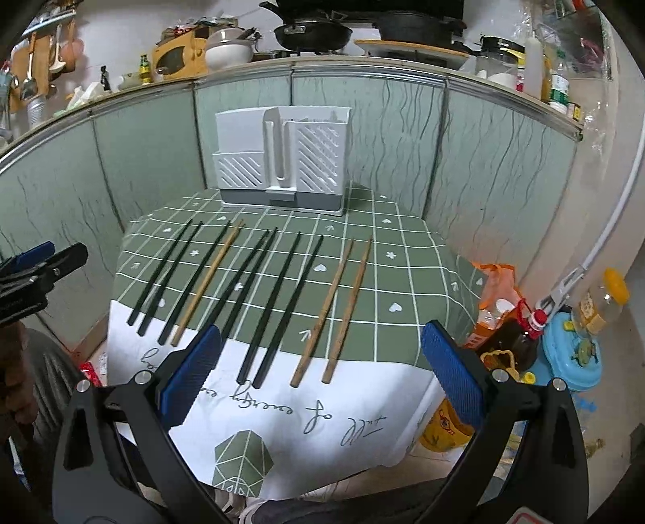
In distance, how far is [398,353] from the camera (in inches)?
9.07

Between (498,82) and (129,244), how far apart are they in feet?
3.091

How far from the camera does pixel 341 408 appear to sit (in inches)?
7.34

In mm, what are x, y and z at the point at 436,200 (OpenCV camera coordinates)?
(340, -167, 655)

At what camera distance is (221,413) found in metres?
0.172

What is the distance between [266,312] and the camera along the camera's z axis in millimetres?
266

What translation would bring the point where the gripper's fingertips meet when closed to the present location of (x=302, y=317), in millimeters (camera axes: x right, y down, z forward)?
(-21, 29, 137)

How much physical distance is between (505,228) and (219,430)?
32.32 inches

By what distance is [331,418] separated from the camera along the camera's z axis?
17.8cm

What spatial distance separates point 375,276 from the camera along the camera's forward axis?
0.319 m

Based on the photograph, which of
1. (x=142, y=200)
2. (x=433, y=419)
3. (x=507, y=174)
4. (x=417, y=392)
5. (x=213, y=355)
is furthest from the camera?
(x=142, y=200)

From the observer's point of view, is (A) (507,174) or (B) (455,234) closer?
(A) (507,174)

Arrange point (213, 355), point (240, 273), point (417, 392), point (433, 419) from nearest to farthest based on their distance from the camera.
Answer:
point (213, 355) → point (417, 392) → point (240, 273) → point (433, 419)

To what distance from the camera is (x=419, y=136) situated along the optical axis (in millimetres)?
580

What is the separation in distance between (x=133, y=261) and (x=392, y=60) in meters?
0.741

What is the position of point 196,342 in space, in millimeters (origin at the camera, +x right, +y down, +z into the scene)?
(-50, 35, 88)

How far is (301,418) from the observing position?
17.6 cm

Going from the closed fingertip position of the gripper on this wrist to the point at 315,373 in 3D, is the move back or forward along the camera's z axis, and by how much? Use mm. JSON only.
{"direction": "forward", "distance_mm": 86}

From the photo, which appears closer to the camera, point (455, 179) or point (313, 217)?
point (313, 217)

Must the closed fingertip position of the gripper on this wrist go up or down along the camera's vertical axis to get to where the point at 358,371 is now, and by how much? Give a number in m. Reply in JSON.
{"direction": "down", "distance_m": 0.072}

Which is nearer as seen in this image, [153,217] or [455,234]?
[153,217]

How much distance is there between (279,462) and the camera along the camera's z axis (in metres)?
0.147

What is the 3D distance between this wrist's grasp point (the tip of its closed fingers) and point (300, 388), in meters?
0.110

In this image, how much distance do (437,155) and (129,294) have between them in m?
0.746

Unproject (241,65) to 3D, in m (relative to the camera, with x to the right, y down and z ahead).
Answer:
(-0.264, -0.651, 0.620)

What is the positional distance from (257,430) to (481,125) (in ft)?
2.440

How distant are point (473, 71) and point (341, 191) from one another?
1.016 metres
